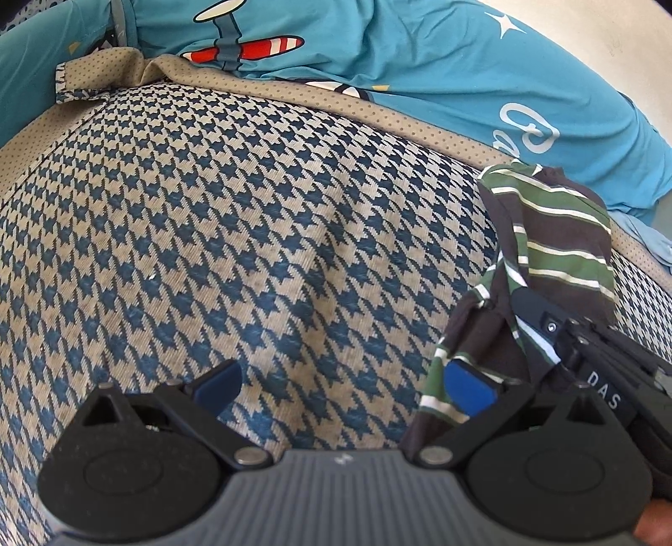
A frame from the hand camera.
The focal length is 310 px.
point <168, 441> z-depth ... 0.06 m.
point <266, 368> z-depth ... 0.16 m.
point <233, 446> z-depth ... 0.06 m.
